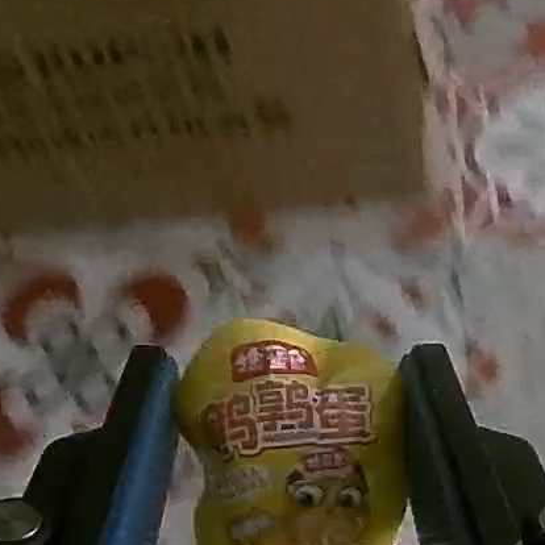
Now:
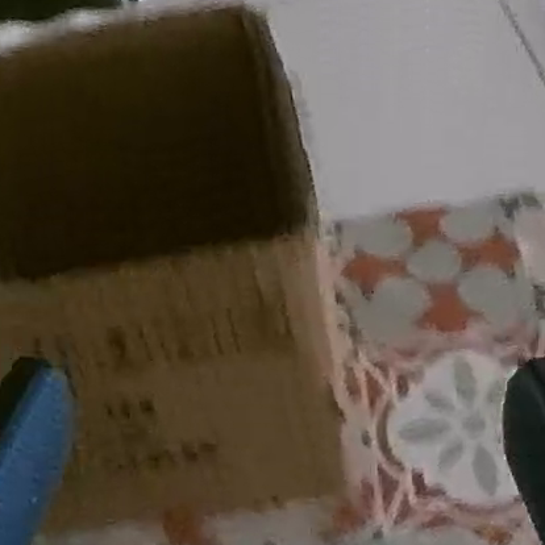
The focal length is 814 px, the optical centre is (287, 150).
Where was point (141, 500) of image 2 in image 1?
[206, 183]
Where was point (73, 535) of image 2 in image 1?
[128, 227]
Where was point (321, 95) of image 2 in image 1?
out of view
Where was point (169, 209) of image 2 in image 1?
out of view
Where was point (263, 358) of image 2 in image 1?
out of view
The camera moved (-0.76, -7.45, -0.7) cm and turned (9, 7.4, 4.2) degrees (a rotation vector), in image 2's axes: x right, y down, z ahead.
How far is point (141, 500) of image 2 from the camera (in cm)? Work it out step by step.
In image 1: (206, 183)
Lens distortion: too large to triangulate
Depth ≈ 29.1 cm
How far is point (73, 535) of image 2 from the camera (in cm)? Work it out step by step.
In image 1: (128, 227)
Lens distortion: too large to triangulate
Depth ≈ 30.3 cm
